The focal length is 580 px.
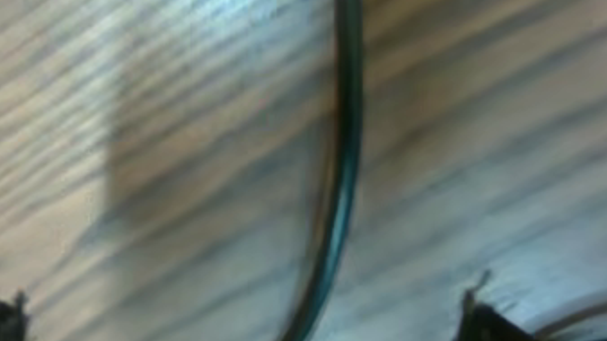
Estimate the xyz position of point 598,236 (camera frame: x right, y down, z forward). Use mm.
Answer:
(59, 13, 126)

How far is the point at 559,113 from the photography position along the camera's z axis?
0.117m

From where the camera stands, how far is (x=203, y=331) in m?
0.143

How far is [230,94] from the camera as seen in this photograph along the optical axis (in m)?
0.119

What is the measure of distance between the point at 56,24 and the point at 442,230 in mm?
92

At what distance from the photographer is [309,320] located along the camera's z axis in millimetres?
139

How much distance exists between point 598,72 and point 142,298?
0.109 meters

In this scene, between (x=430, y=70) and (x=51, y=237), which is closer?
(x=430, y=70)

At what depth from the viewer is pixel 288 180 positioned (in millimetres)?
126

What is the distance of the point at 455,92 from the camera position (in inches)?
4.59

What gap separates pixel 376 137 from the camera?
121 millimetres

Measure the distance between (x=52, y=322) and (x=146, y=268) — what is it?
3.2 centimetres

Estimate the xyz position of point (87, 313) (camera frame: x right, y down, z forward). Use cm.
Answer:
(-5.4, 3.5, 14.4)

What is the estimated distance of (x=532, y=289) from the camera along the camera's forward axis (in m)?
0.132

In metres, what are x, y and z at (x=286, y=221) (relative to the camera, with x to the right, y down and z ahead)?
(-0.004, 0.011, 0.130)

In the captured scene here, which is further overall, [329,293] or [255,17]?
[329,293]

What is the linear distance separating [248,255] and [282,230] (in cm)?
1.0

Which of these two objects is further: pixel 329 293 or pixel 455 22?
pixel 329 293

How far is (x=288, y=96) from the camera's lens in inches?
4.68

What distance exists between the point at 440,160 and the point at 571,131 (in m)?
0.025
